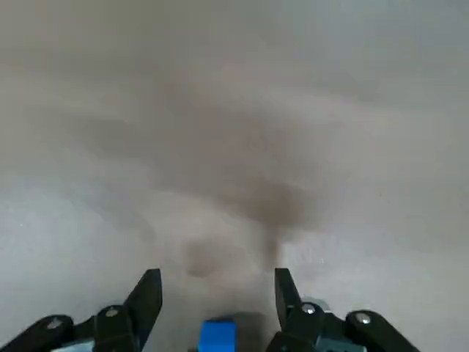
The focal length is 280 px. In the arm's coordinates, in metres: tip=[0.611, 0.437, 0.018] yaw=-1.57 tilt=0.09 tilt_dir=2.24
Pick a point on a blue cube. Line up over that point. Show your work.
Blue cube: at (218, 335)
Spot straight below the gripper: (221, 268)
Offset right in the image ~ -0.001 m
Offset up in the image ~ -0.032 m
Image right, in the arm's axes = (cos(yaw), sin(yaw)) = (cos(-1.57), sin(-1.57)) = (0.001, -1.000)
Image up, in the arm's axes = (-sin(yaw), cos(yaw)) = (1.000, 0.001)
Move = offset right * image right + offset up * image up = -0.001 * (0.001, -1.000) + (-0.032) * (1.000, 0.001) = (-0.032, 0.001) m
Target = tip + move = (0.611, 0.437) + (-0.032, 0.001) = (0.579, 0.438) m
Distance to move = sqrt((-0.032)**2 + 0.001**2) = 0.032 m
Lined up to begin with (within 0.02 m)? 0.032 >= 0.02, so no
